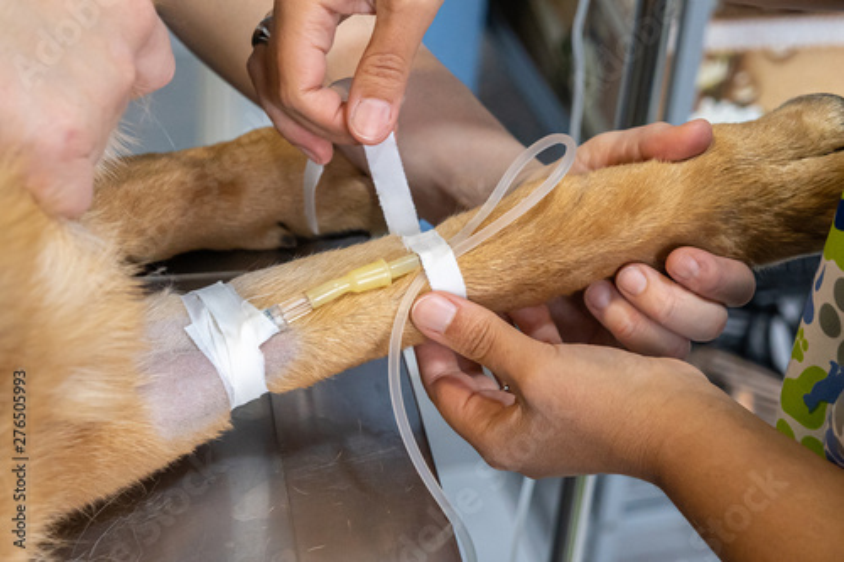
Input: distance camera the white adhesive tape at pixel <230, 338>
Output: about 39.9cm
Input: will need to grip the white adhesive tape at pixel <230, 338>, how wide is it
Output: about 2.6cm
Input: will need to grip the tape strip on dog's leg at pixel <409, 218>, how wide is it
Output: about 1.1cm
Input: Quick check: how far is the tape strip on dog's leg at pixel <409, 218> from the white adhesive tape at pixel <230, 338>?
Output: about 8.5cm
